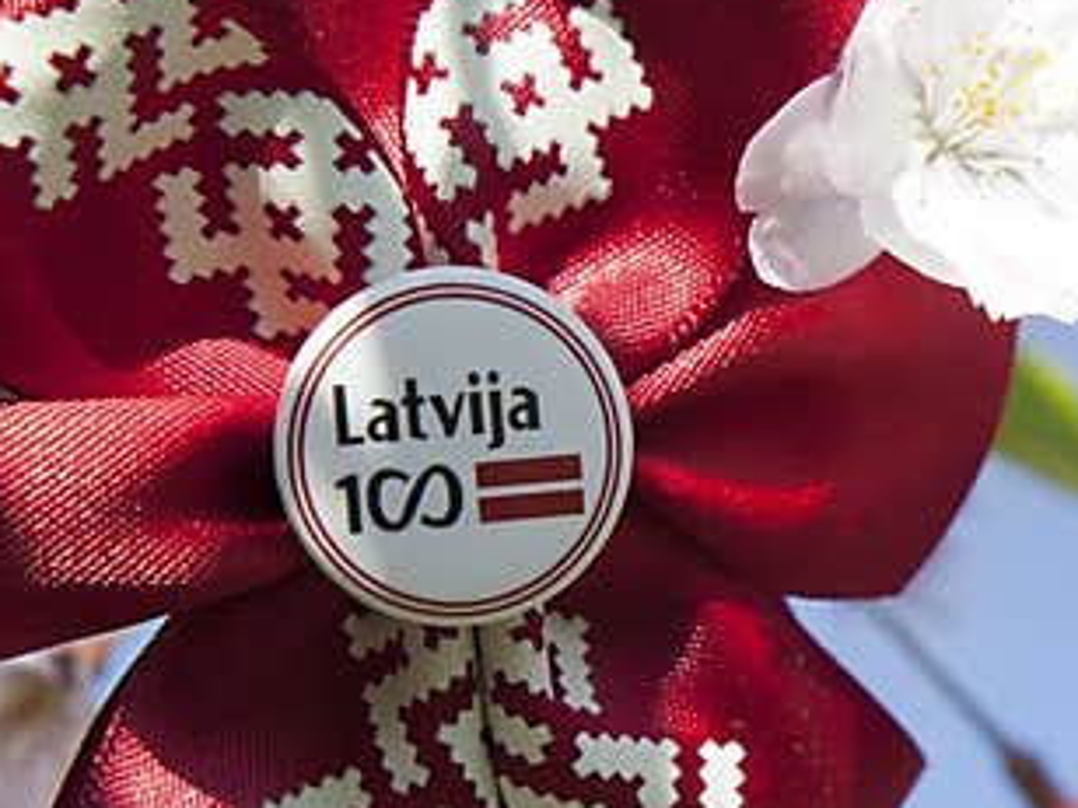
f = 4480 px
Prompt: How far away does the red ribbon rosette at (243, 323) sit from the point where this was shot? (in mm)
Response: 316 millimetres.

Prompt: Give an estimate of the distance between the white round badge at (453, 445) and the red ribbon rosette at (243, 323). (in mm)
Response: 21 millimetres.

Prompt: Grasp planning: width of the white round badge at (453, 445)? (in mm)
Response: 25 millimetres.

